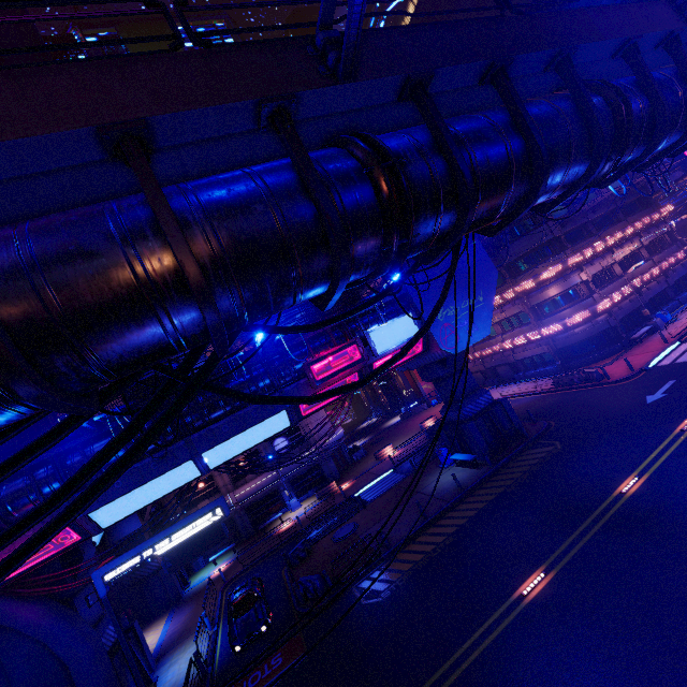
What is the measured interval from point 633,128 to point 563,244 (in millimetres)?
30177

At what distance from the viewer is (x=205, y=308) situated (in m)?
3.19

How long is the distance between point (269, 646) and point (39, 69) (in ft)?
20.3

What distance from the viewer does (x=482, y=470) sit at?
21969 millimetres

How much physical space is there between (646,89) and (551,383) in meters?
30.1

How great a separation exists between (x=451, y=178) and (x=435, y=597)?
15710 millimetres

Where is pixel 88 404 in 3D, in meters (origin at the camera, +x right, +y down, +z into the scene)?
(-2.67, 0.63, 3.60)

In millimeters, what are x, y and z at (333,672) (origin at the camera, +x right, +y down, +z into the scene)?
(-382, 12324, 12867)

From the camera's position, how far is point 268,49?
3670 mm

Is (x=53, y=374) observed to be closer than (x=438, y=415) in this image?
Yes

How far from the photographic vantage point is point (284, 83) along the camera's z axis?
3.62m

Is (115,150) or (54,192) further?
(54,192)

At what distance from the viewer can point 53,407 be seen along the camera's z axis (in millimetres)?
3055

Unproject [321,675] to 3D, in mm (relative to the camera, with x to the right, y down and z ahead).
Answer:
(-833, 12581, 13008)

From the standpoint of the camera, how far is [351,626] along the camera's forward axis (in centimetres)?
1474

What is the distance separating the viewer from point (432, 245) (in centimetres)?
507

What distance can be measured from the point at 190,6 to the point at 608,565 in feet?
55.5

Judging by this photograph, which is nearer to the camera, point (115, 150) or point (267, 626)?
point (115, 150)

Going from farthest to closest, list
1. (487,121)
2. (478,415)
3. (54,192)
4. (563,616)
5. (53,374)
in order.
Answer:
(478,415)
(563,616)
(487,121)
(54,192)
(53,374)

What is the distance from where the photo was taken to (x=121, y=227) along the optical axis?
122 inches

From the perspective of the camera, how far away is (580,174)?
596 centimetres

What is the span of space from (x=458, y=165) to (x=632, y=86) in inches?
194

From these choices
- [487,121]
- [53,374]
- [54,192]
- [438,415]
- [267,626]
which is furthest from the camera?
[438,415]
